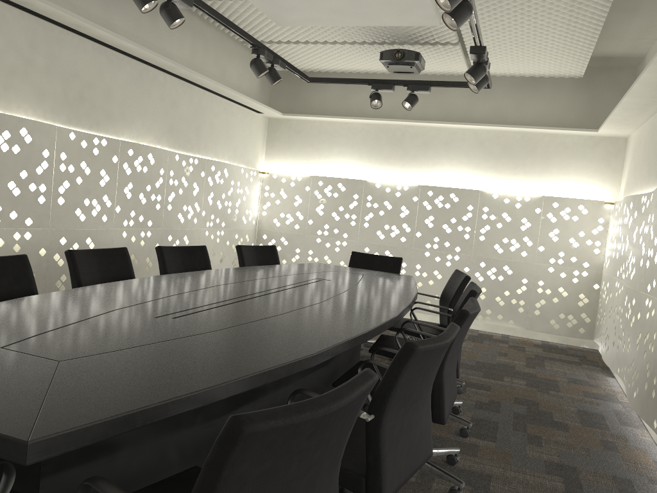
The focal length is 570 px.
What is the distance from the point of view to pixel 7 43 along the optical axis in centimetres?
324

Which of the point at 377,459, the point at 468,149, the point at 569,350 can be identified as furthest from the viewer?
the point at 468,149

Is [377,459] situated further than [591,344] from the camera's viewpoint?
No

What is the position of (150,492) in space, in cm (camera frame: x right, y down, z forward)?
(-41, 56, 130)

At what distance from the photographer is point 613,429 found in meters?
3.23

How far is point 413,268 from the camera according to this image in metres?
5.86

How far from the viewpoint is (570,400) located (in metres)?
3.69

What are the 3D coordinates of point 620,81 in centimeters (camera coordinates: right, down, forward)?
(273, -154, 533)

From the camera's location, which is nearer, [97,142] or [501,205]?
[97,142]

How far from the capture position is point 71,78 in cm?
371

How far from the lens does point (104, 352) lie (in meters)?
1.43

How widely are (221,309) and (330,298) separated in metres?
0.68

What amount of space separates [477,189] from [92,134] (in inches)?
144

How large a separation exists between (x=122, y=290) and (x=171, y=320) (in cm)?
55

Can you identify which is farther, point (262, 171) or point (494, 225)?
point (262, 171)

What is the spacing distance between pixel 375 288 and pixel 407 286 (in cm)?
32

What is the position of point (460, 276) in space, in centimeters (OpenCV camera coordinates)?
(86, 20, 370)

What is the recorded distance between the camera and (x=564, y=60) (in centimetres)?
469

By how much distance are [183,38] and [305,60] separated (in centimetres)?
128

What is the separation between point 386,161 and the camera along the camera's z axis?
6.07 metres

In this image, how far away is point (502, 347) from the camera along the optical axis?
509 cm

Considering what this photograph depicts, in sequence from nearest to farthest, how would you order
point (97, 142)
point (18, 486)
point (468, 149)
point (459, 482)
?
point (18, 486) < point (459, 482) < point (97, 142) < point (468, 149)

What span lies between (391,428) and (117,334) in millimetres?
814
